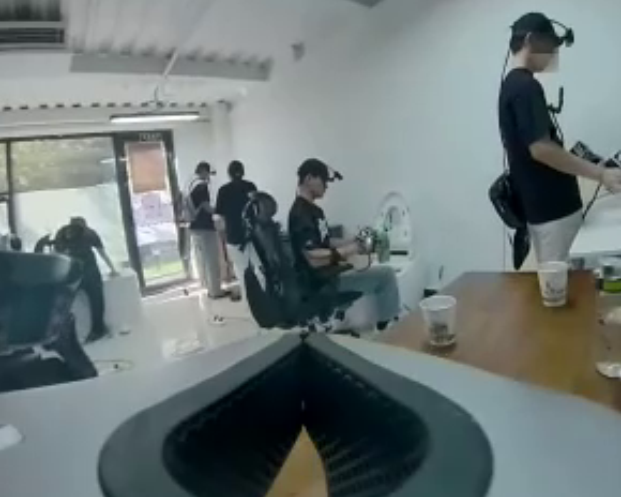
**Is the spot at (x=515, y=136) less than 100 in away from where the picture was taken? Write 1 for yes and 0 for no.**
1

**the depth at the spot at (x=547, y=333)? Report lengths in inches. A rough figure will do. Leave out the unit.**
22

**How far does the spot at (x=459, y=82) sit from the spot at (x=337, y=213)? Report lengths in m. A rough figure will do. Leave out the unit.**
1.75

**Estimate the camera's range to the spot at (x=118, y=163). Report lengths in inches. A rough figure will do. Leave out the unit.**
171

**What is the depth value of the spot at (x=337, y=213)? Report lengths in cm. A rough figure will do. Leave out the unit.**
334

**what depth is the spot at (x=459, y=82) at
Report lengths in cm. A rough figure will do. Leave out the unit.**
201

